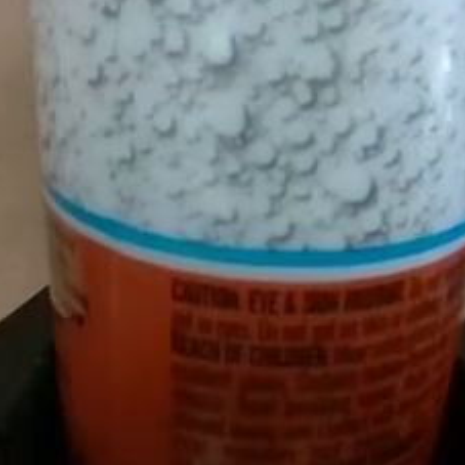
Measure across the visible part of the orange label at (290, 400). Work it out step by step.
Real span ~ 4.0 cm
Edge pixels: (62, 389), (440, 408)
Apparent span = sqrt((440 - 62)**2 + (408 - 389)**2) = 378 px
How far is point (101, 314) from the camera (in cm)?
6.3
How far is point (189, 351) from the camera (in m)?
0.061
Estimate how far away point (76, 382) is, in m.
0.070
